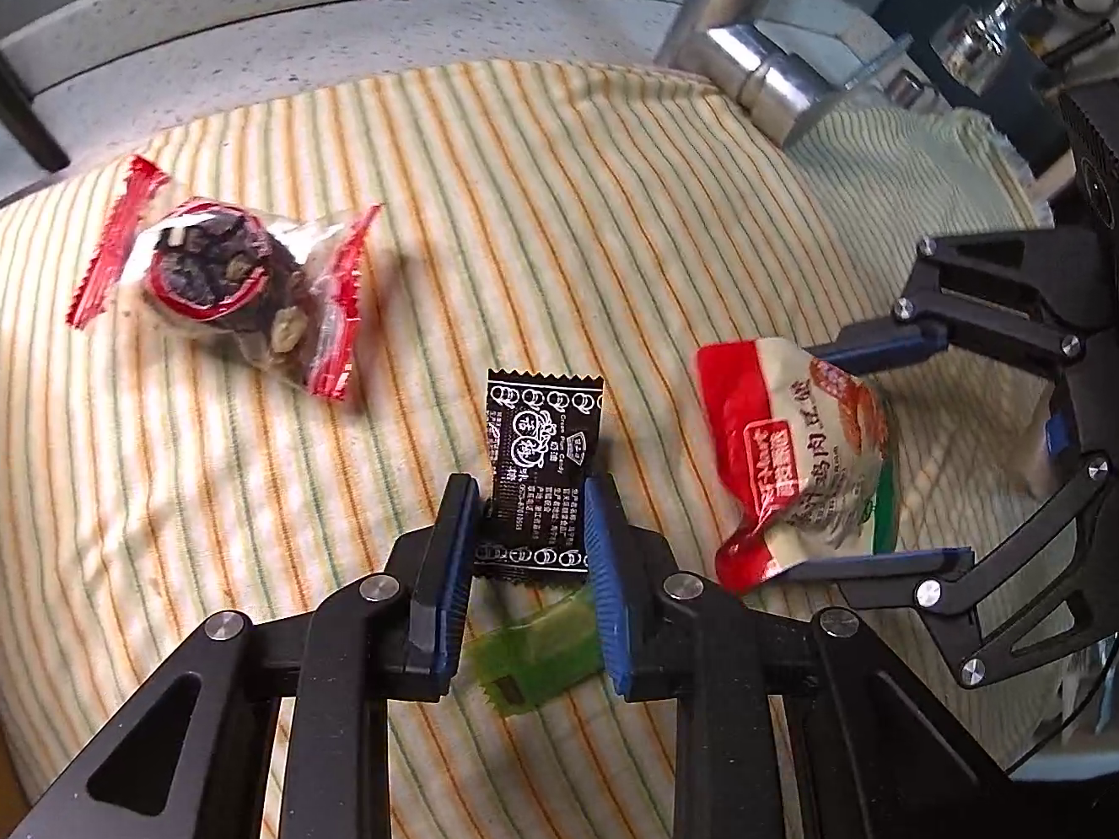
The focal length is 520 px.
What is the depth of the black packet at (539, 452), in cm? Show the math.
Real span ~ 5.0 cm
Edges: (531, 580), (545, 375)
Apparent span = sqrt((545 - 531)**2 + (580 - 375)**2) = 205 px
Depth = focal length * real span / apparent span = 520 * 5.0 / 205 = 12.7 cm
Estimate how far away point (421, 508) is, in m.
0.123
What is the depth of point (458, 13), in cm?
26.5
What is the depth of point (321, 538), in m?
0.114
